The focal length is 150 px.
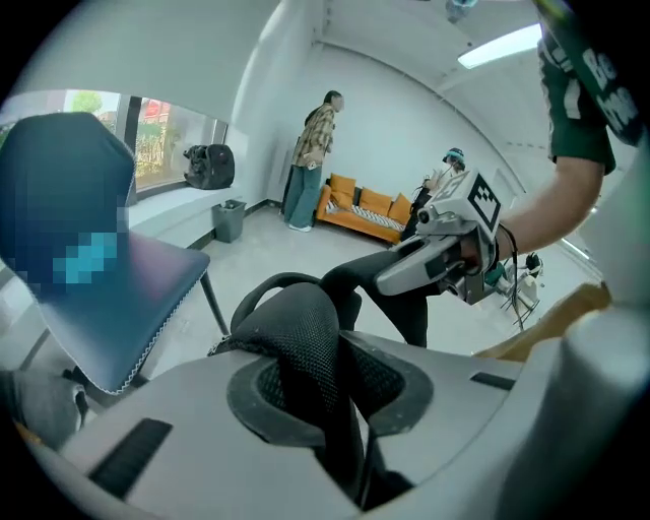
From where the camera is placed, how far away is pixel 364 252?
2168 millimetres

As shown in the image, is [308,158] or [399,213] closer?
[308,158]

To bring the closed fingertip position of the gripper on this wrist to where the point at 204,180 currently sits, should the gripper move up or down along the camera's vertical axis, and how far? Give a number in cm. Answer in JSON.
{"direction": "up", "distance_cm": 73.6}

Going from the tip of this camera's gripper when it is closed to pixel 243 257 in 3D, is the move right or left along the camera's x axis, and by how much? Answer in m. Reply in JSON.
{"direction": "left", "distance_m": 0.785}

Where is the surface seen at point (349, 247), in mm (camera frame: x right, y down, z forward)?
(326, -134, 2180)

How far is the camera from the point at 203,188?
1.112 m

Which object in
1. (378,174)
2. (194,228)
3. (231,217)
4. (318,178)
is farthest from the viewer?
(378,174)

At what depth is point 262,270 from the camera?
1.262 m

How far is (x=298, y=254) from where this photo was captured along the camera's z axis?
1640 millimetres

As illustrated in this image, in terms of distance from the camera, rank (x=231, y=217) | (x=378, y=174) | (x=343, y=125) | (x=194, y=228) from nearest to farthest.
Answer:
(x=194, y=228), (x=231, y=217), (x=343, y=125), (x=378, y=174)

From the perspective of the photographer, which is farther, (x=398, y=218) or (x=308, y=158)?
(x=398, y=218)

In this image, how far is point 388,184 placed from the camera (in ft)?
8.963

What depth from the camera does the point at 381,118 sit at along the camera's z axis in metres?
2.115

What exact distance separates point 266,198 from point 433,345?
10.738ft

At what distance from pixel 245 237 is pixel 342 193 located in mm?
1694

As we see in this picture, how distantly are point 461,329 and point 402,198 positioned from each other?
2394 millimetres

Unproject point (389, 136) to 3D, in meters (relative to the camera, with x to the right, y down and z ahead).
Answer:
(1.147, -2.219, 2.282)

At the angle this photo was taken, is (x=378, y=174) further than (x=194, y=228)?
Yes

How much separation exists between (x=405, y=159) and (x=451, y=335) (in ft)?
9.809

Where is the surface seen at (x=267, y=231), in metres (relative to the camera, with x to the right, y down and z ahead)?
(-0.765, -0.328, 1.874)

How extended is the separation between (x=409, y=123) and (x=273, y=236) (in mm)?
3180

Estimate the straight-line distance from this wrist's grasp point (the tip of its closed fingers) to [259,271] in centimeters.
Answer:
127.4

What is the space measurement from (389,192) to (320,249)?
2.016 metres

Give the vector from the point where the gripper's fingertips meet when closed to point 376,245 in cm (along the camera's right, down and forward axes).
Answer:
(82.7, -24.6, 242.0)

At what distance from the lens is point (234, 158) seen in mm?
1378

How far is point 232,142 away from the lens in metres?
1.296

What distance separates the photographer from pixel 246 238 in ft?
5.196
